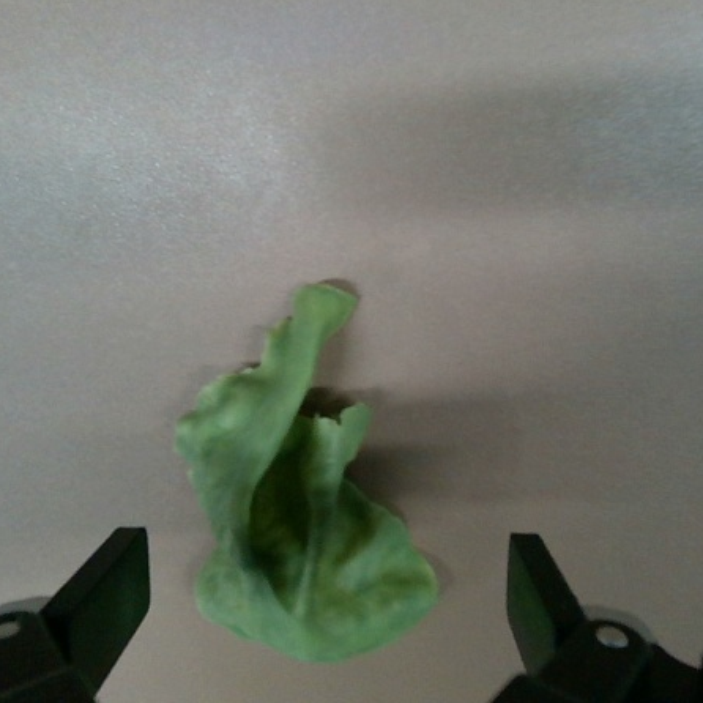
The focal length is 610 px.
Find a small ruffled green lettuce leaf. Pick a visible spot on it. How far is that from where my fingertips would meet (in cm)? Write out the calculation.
Where the fingertips would meet: pixel (329, 562), depth ≈ 16.4 cm
Small ruffled green lettuce leaf: pixel (316, 572), depth ≈ 17.0 cm
Forward = object depth − fingertip depth = 17.0 − 16.4 = 0.6 cm
Right of the fingertips ≈ -0.4 cm
Down from the fingertips ≈ 0.5 cm
Total distance = √(forward² + right² + down²) = √(0.6² + (-0.4)² + 0.5²) = 0.9 cm
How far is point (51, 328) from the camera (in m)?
0.18
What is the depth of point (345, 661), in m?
0.21
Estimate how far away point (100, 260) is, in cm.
17.9
